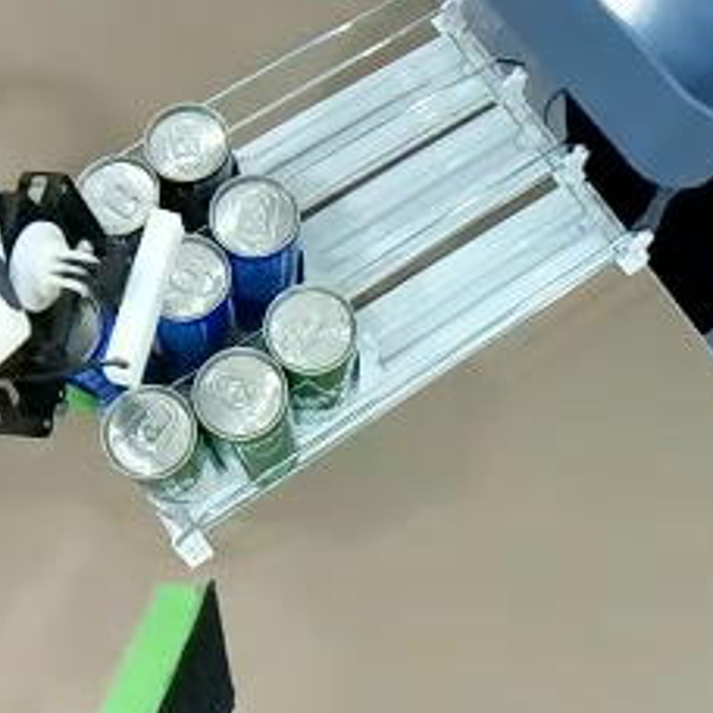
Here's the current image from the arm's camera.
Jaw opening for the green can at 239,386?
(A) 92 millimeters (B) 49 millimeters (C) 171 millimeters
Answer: B
